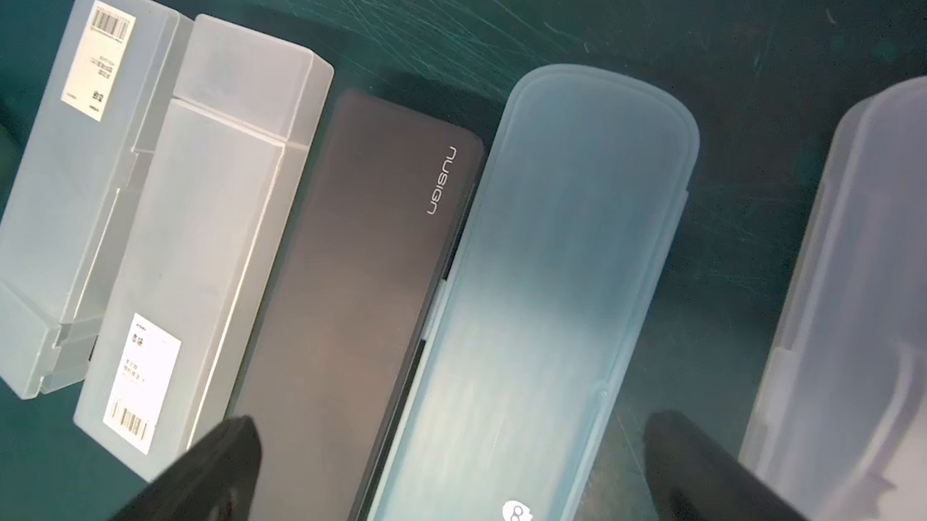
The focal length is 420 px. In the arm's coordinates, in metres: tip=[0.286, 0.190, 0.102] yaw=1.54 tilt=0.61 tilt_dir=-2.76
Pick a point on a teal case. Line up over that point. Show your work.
Teal case: at (581, 196)
Spot straight below the gripper: (495, 365)
Offset right in the image ≈ 0.033 m
Offset up in the image ≈ 0.063 m
Image right, in the arm's axes = (cos(yaw), sin(yaw)) = (cos(1.54), sin(1.54)) = (0.031, 1.000)
Image up, in the arm's axes = (-sin(yaw), cos(yaw)) = (-1.000, 0.031)
Move = offset right · image right + offset up · image up = 0.033 · (0.031, 1.000) + 0.063 · (-1.000, 0.031) = (-0.062, 0.035) m
Target = tip + move = (0.286, 0.190) + (-0.062, 0.035) = (0.224, 0.225) m
Length of the move = √((-0.062)² + 0.035²) = 0.071 m
Lined up before the move (within 0.02 m)? 0.071 ≥ 0.02, so no
